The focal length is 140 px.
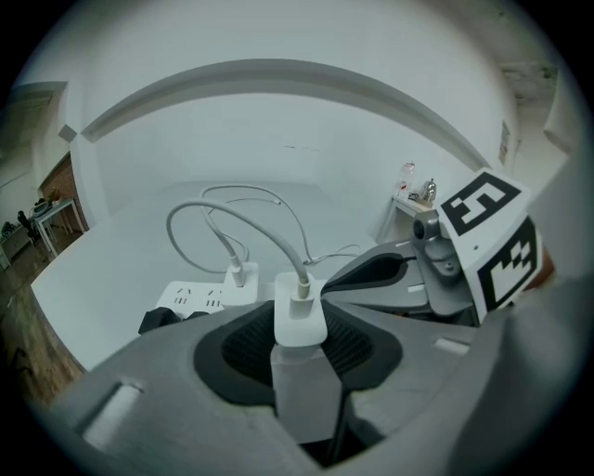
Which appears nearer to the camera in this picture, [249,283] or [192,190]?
[249,283]

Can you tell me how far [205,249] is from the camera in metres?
0.263

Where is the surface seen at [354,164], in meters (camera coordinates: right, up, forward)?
(0.418, 0.510, 0.896)

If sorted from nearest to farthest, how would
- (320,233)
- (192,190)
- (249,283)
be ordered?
(249,283) < (320,233) < (192,190)

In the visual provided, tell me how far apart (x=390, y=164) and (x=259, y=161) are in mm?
973

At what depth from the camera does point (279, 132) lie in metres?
0.783

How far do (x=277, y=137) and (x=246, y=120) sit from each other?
234 millimetres

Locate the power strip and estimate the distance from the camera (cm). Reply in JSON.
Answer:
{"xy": [190, 298], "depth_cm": 13.7}

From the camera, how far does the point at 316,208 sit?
0.513 metres

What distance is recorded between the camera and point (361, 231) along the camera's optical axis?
388mm

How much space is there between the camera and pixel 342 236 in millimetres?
356

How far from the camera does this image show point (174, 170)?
83.9 centimetres

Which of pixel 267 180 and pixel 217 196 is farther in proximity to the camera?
pixel 267 180

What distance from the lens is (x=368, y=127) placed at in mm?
761

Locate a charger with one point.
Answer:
(299, 311)

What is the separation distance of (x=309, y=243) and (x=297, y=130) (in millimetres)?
835

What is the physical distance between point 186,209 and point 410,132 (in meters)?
1.493

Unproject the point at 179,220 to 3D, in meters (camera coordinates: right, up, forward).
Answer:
(-0.352, 0.044, 0.353)

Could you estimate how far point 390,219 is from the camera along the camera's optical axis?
1064mm
